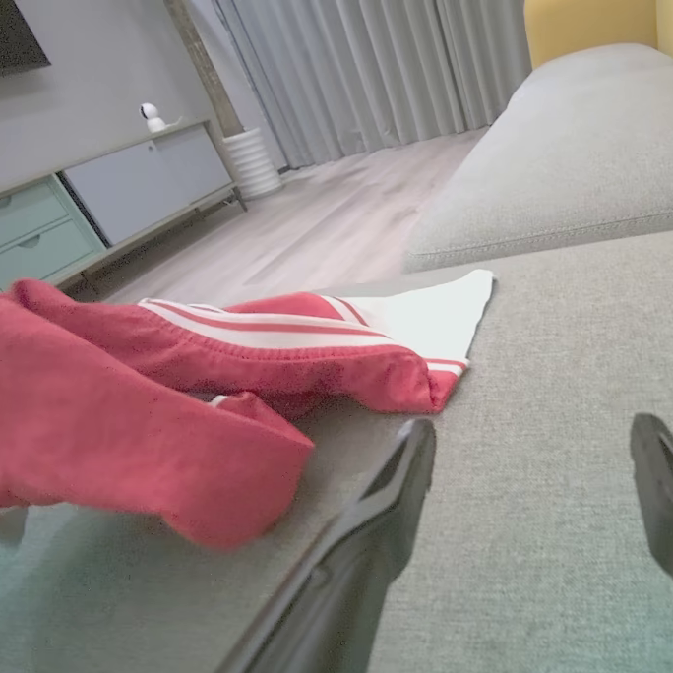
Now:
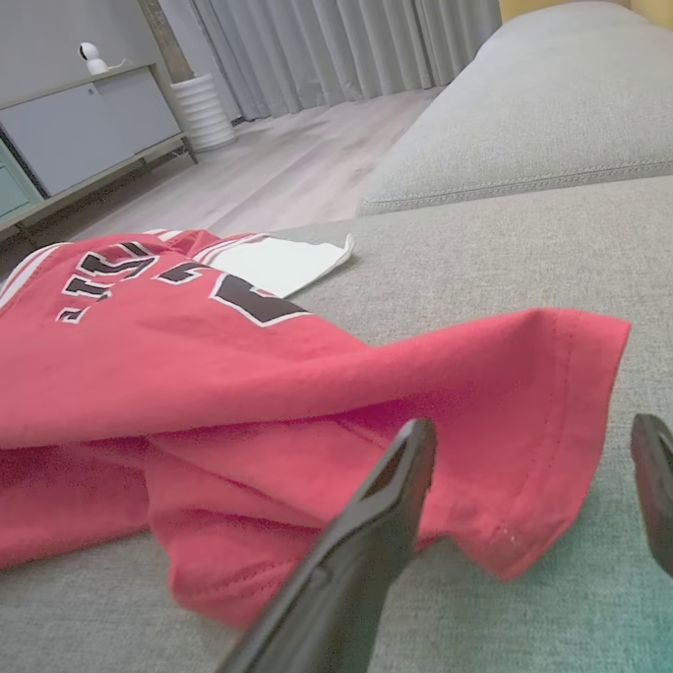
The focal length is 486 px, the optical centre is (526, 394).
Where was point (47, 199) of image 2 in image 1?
[109, 248]
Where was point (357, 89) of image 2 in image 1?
[395, 135]
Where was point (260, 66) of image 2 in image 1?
[305, 118]
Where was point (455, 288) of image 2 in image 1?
[508, 355]
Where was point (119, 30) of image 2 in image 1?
[177, 91]
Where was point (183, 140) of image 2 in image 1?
[234, 189]
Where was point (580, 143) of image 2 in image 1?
[617, 191]
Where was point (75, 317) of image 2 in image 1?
hidden
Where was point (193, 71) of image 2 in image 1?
[243, 125]
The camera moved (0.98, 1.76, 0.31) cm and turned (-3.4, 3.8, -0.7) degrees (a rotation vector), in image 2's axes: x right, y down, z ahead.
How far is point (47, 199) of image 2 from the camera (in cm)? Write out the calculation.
Same point in image 1: (109, 248)
Lens distortion: too large to triangulate
Depth ≈ 174.7 cm
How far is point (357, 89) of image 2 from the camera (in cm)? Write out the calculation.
Same point in image 1: (395, 135)
Lens distortion: small
With the camera's turn undone = (395, 135) rotated by (3.4, -3.8, 0.7) degrees = (358, 89)
Shift in x = 358 − 357 = 1 px, too small to triangulate
Depth ≈ 318.0 cm
